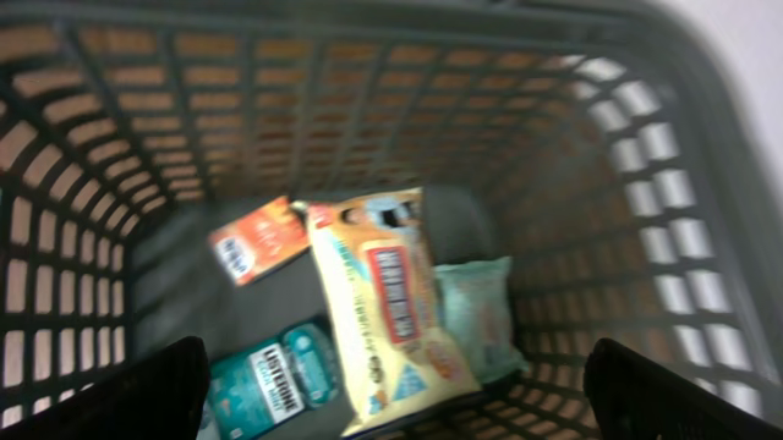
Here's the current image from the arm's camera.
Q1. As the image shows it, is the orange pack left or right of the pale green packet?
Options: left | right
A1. left

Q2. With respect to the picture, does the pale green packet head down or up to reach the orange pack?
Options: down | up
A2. up

